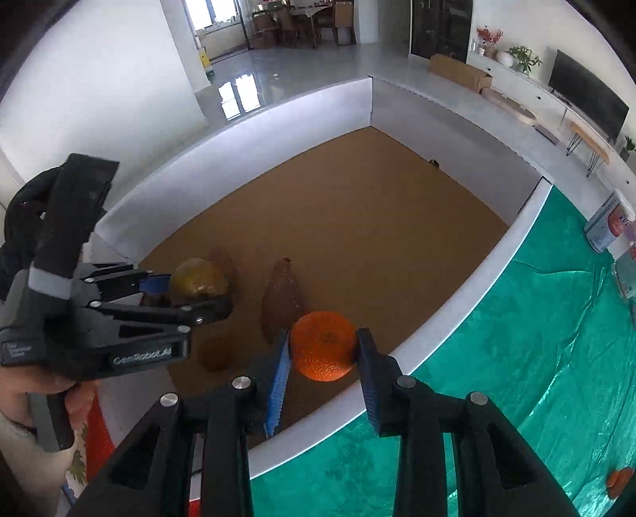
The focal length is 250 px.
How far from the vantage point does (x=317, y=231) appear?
268mm

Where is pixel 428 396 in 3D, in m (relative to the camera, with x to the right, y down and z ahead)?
(0.035, 0.040, 0.068)

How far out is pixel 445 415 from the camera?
6.3cm

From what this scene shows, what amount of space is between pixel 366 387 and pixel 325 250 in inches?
7.16

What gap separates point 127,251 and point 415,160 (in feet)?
1.382

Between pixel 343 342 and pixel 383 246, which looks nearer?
pixel 343 342

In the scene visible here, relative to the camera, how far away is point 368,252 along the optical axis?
9.82 inches

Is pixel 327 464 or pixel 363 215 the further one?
pixel 363 215

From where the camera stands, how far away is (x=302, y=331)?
11.3 centimetres

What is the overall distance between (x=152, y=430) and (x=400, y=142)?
0.411m

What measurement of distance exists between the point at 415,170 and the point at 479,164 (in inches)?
3.64

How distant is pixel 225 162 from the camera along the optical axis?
269 millimetres

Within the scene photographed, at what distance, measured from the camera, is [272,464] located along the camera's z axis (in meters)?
0.091

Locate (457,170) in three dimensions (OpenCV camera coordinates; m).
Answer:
(0.182, -0.139, 0.270)

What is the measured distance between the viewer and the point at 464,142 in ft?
0.765

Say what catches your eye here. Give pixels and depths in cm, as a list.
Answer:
- dimpled orange (323,345): 10.8 cm

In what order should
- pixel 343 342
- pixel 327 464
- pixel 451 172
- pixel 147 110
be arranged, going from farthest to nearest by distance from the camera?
pixel 147 110 → pixel 451 172 → pixel 327 464 → pixel 343 342

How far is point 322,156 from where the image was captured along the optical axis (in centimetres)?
32.5
